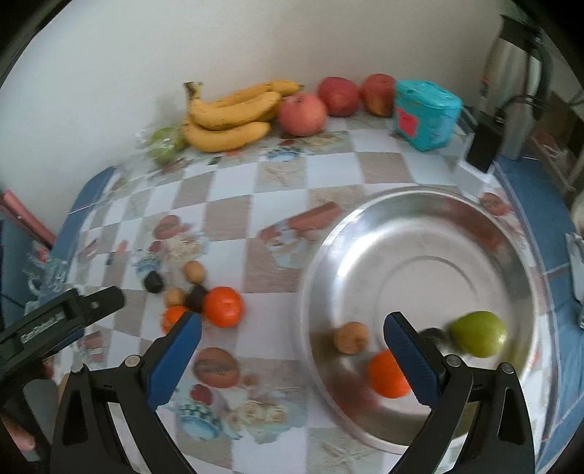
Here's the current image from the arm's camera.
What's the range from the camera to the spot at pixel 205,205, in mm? 277
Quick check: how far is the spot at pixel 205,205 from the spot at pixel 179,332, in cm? 22.4
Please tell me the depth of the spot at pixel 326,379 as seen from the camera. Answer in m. 0.140
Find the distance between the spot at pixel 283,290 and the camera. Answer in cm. 20.5
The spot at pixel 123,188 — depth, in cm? 37.5
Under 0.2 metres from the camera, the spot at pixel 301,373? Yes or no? Yes.
